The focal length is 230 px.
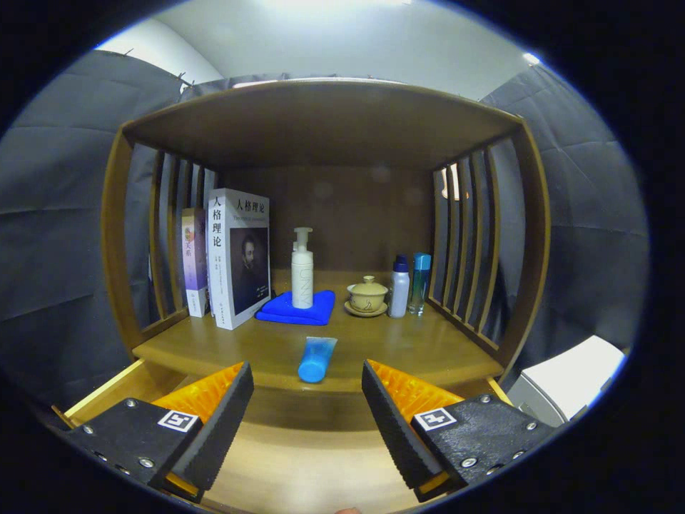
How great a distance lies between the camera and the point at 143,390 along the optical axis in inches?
7.25

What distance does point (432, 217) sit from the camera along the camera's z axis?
0.540 m

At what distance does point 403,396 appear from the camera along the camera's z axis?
0.328 feet

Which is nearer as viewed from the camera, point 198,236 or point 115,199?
point 115,199

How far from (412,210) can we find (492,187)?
0.848 feet

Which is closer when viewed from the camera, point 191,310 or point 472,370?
point 472,370

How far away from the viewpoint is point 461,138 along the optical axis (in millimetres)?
315

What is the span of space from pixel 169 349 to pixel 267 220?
1.126 ft

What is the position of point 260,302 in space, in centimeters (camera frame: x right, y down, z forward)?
(-16.5, 10.6, 44.8)

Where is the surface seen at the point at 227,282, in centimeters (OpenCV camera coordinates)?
(-18.1, 4.6, 33.8)

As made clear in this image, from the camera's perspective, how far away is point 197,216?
0.359m

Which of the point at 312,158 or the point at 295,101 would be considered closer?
the point at 295,101

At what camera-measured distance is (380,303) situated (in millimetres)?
442

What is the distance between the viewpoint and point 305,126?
0.309 meters

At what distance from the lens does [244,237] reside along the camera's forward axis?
383 mm

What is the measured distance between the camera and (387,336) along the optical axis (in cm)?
36.6

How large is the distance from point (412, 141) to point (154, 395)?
645mm

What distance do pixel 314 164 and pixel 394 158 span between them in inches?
7.18

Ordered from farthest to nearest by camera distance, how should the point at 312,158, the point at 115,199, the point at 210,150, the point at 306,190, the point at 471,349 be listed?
the point at 306,190
the point at 312,158
the point at 210,150
the point at 471,349
the point at 115,199

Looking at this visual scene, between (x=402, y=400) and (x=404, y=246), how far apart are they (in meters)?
0.486

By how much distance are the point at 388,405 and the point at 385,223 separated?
0.491m

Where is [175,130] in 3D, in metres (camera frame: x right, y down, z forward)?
(-0.239, -0.230, 0.235)

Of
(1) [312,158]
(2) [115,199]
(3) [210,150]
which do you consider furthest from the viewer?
(1) [312,158]
